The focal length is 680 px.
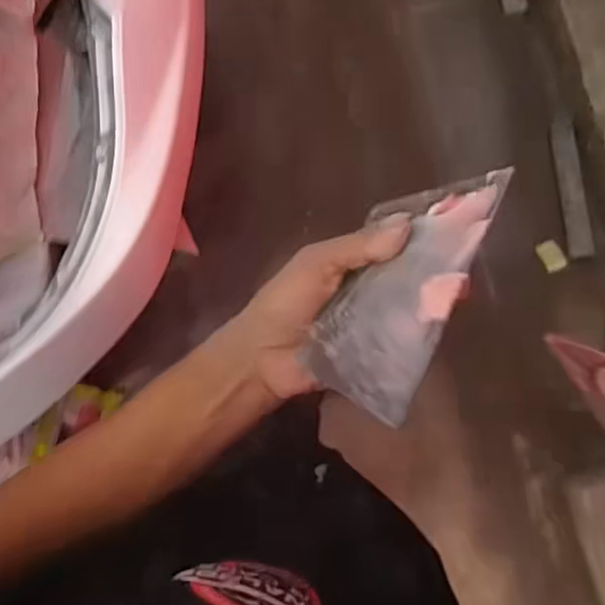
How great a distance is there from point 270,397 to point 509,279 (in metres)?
1.300

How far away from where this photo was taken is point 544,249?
1.592 meters

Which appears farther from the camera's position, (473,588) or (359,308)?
(473,588)

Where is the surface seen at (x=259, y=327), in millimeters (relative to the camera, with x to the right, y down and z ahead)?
(-27, 14, 418)

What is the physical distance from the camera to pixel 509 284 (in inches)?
64.02

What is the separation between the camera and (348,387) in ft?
1.171

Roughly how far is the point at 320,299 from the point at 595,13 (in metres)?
1.236

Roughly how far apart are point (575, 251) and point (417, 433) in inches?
21.43

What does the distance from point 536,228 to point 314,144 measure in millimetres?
557

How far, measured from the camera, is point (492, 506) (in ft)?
5.187

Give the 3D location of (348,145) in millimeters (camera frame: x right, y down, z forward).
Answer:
(111, -388, 1636)

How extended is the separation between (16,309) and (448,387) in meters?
1.157

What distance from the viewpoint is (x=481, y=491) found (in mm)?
1592

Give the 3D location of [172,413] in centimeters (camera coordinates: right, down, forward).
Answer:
(-8.4, 6.8, 43.4)

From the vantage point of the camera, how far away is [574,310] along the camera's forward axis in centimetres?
156.6

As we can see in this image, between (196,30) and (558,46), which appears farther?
(558,46)

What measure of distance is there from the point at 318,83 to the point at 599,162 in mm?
655

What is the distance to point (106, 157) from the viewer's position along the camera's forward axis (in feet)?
2.071

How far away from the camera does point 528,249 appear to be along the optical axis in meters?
1.614

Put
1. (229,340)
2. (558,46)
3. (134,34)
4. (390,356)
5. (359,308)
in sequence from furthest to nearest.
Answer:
(558,46)
(134,34)
(229,340)
(359,308)
(390,356)

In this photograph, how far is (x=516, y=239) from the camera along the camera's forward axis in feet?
5.325

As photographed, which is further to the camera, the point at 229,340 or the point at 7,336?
the point at 7,336

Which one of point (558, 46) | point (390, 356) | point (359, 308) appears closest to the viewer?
point (390, 356)
